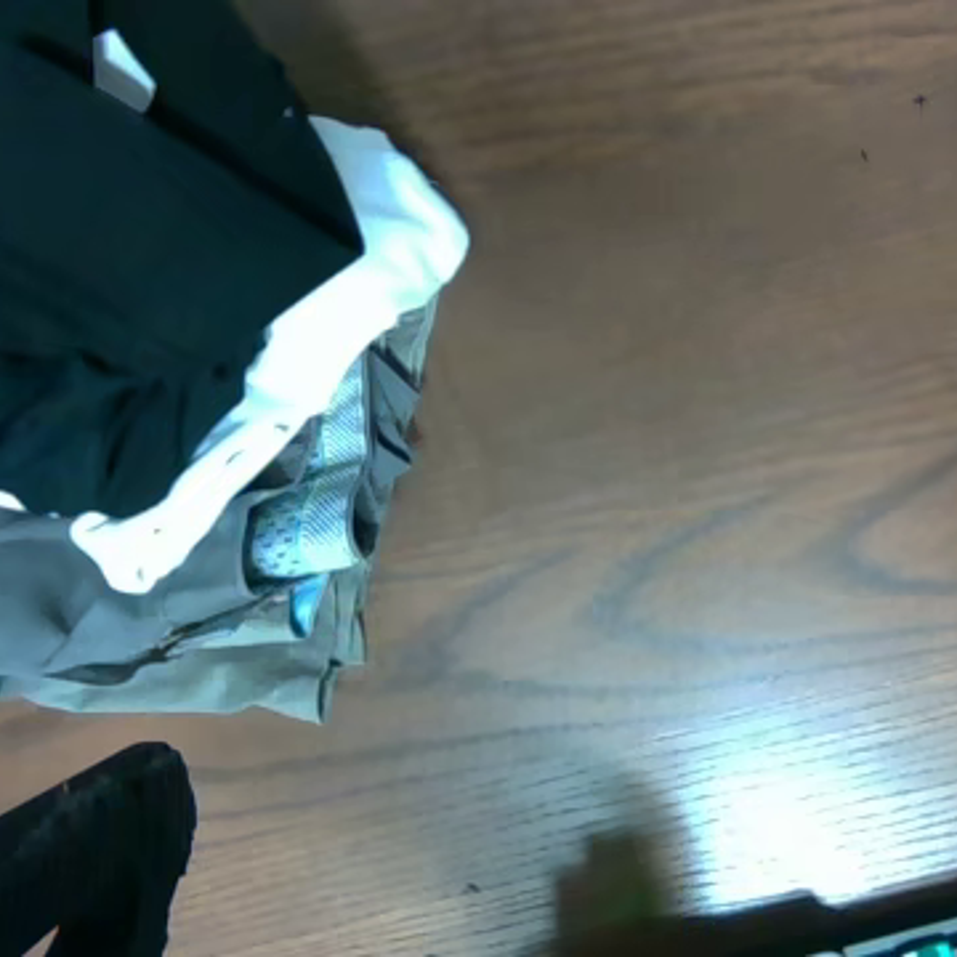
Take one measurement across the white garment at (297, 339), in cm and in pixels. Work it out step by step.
Physical size ≈ 20.6 cm
Endpoints: (153, 586), (404, 157)
Size in pixels = √((404 - 153)² + (586 - 157)²) = 497 px
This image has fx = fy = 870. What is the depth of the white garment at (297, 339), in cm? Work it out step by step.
Depth = focal length · physical size / size in pixels = 870 · 20.6 / 497 = 36.1 cm
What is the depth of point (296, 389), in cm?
35.8
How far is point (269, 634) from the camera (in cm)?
37.9
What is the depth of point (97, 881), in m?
0.078
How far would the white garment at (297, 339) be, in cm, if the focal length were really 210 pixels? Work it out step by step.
Depth = focal length · physical size / size in pixels = 210 · 20.6 / 497 = 8.7 cm
